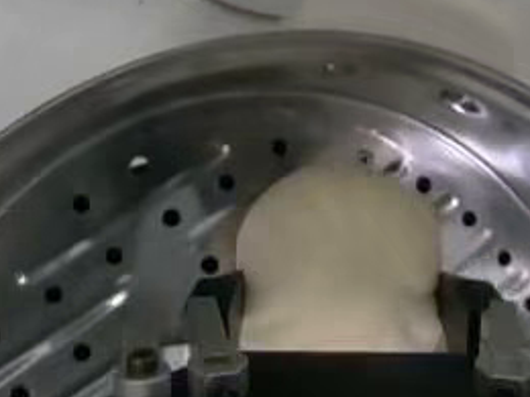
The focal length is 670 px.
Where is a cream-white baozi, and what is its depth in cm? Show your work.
Location: (341, 245)
Opposite edges: (237, 251), (439, 251)
Size in the image = 439 - 237 = 202 px
Physical size ≈ 6.9 cm
Depth = focal length · physical size / size in the image = 670 · 6.9 / 202 = 22.9 cm
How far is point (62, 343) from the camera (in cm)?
23.8
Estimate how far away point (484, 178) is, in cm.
25.4
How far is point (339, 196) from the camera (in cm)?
23.3
